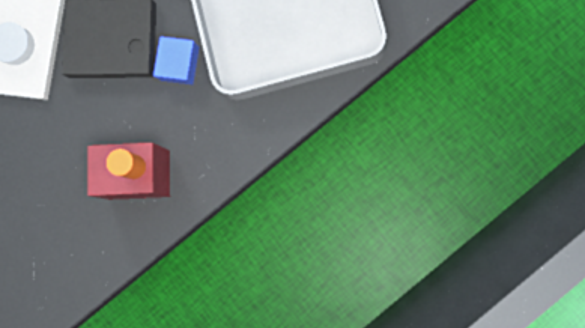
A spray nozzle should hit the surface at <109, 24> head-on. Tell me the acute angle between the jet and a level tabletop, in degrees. 90°
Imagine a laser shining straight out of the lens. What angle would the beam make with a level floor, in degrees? 80°
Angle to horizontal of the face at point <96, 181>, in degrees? 0°
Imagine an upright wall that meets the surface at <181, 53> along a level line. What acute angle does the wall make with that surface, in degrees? 89°
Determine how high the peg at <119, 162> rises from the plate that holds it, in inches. 1.9 inches
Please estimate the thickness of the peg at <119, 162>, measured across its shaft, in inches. 1.1 inches
